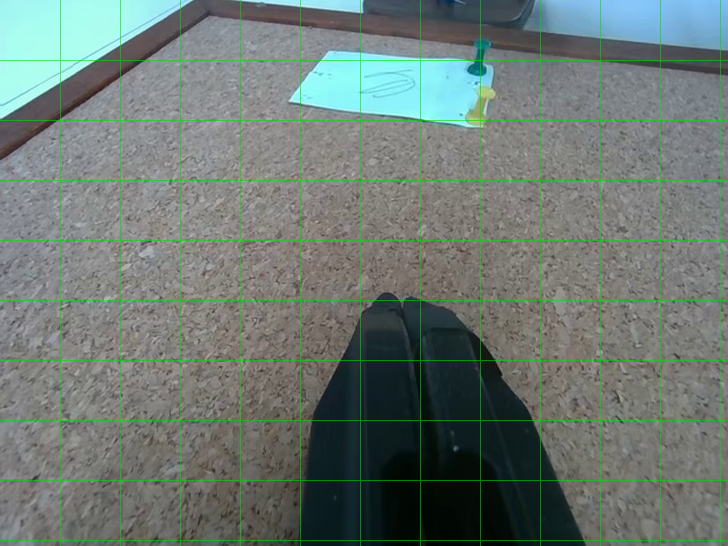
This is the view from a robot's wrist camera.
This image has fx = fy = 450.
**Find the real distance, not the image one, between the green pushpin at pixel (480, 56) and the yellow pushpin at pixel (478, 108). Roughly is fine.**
3 cm

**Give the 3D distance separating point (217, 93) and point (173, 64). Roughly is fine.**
4 cm

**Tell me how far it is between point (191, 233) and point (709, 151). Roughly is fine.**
17 cm

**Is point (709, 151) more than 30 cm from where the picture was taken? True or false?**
false

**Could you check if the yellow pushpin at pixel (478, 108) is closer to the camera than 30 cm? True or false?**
true

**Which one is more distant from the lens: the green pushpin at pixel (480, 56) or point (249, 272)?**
the green pushpin at pixel (480, 56)

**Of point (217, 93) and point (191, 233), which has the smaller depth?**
point (191, 233)

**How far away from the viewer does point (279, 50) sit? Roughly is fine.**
21 cm

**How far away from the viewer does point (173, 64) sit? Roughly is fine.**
20 cm

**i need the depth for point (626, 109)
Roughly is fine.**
17 cm

